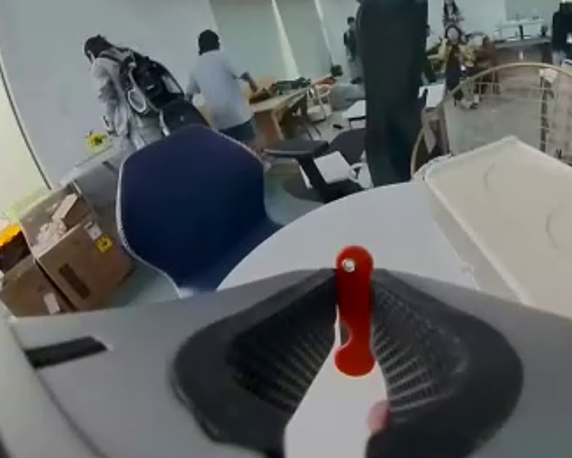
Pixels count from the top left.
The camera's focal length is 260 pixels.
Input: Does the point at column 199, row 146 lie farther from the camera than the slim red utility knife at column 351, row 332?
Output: Yes
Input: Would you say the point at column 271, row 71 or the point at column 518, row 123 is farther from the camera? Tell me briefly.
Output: The point at column 271, row 71, it's more distant.
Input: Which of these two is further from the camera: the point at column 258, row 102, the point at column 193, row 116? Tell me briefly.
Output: The point at column 258, row 102 lies farther out.
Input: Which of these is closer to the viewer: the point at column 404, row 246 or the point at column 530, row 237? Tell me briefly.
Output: The point at column 530, row 237 is in front.
